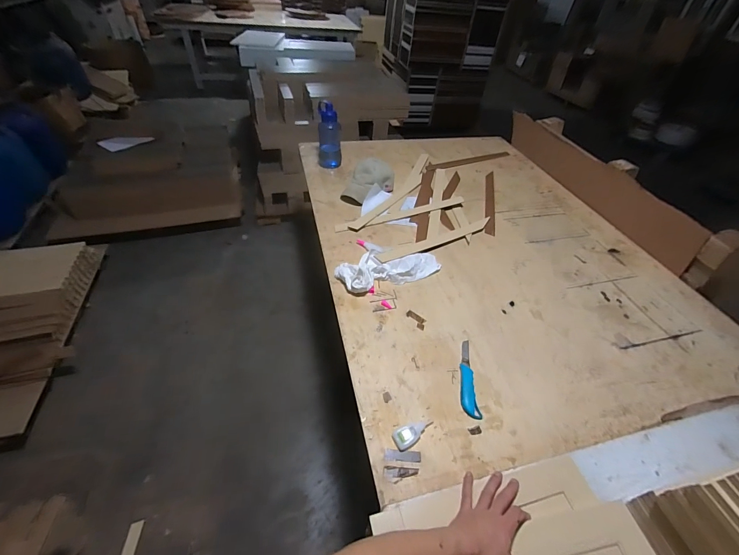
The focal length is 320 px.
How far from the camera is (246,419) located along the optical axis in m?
1.409

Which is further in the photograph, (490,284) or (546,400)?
(490,284)

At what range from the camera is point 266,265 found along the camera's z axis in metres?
2.310

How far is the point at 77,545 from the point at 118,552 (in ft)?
0.526

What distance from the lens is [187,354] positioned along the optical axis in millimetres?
1742

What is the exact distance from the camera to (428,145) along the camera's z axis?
5.807 ft

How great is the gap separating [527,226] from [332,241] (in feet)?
2.549

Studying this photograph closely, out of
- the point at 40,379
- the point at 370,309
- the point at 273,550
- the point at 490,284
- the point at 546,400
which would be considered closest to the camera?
the point at 546,400

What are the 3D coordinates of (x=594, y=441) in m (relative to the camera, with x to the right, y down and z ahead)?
(0.497, 0.361, 0.706)

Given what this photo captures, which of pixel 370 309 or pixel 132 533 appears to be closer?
pixel 370 309

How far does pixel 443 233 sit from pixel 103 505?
166.2 centimetres

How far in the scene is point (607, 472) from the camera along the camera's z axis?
0.656 m

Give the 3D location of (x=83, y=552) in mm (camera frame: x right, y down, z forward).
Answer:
(-1012, 972, 1133)

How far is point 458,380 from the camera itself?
79.2 cm

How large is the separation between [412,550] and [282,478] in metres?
1.183

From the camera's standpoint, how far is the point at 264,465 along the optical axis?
1337 millimetres

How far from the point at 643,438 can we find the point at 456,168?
125.6 centimetres

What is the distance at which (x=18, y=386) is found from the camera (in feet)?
4.506

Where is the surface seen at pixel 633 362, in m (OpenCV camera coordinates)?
(0.715, 0.230, 0.865)

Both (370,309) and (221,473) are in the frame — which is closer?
(370,309)

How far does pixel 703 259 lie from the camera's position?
104.1 centimetres

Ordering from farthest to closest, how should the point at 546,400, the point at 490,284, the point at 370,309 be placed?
the point at 490,284 → the point at 370,309 → the point at 546,400

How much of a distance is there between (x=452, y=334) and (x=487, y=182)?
937 millimetres
